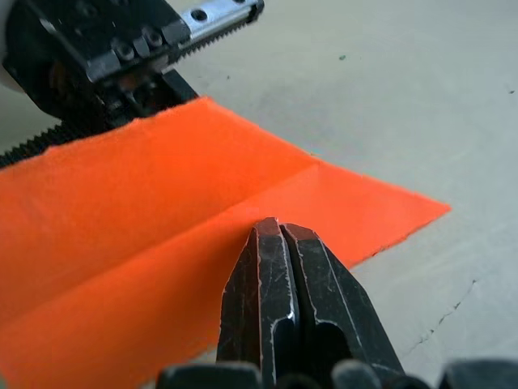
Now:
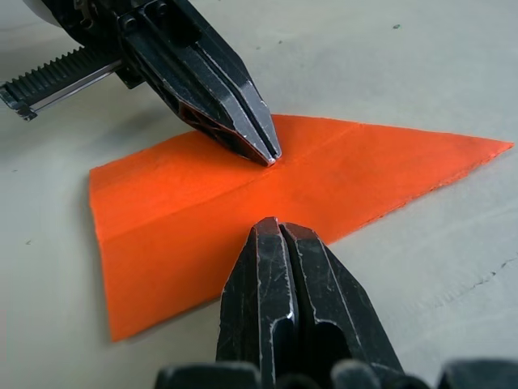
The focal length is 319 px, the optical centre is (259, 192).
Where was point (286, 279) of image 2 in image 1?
on the gripper
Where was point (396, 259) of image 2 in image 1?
hidden
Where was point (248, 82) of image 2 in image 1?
moved
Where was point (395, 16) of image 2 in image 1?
[367, 58]
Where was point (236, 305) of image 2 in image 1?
on the gripper
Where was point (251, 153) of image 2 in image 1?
moved
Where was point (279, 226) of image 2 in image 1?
on the gripper
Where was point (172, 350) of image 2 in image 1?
out of view
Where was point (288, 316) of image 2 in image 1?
on the gripper
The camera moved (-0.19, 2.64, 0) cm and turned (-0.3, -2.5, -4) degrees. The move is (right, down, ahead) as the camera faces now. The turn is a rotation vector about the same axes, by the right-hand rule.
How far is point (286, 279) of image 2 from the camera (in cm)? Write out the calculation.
Same point in image 1: it moves with the camera, so can't triangulate
Depth by eye ~ 6.7 cm
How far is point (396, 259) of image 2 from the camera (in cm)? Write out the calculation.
Same point in image 1: hidden, so can't triangulate
Depth by eye ~ 10.1 cm
